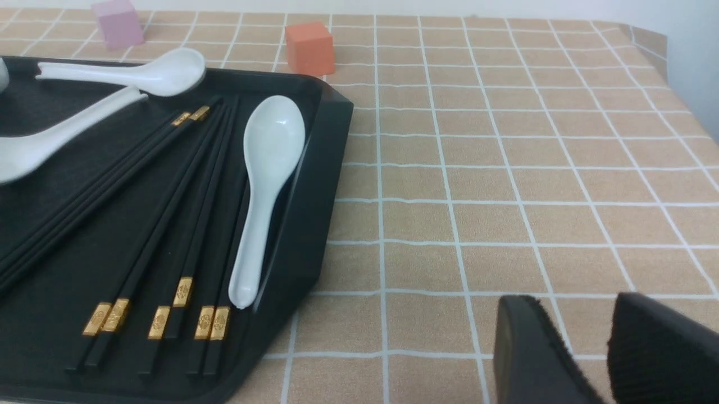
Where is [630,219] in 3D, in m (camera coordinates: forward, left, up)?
(0.364, -0.185, -0.006)

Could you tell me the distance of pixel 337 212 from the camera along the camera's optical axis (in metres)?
0.36

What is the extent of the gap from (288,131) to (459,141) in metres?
0.14

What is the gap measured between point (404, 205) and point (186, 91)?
0.795ft

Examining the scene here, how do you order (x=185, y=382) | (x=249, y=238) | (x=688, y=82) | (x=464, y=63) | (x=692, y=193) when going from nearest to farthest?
(x=185, y=382) → (x=249, y=238) → (x=692, y=193) → (x=464, y=63) → (x=688, y=82)

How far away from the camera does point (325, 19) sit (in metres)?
0.64

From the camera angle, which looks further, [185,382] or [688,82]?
[688,82]

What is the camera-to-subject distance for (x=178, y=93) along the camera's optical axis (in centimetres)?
46.7

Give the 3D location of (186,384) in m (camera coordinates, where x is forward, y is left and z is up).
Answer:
(0.258, 0.092, -0.087)

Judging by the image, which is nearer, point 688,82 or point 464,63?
point 464,63

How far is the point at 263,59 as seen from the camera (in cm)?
54.2

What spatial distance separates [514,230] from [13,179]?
356 mm

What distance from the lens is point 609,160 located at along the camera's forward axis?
0.42 meters

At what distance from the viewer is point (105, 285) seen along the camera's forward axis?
30.7 centimetres

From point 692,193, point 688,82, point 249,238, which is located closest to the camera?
point 249,238

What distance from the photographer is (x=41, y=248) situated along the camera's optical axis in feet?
1.06

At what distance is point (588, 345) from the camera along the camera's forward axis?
283 mm

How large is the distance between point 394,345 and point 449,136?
0.717 ft

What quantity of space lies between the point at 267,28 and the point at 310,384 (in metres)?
0.47

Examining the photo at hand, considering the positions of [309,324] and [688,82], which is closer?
[309,324]

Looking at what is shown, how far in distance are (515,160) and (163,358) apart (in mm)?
295

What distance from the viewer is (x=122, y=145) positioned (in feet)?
1.34

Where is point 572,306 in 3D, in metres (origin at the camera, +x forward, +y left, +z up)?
(0.304, -0.120, -0.056)
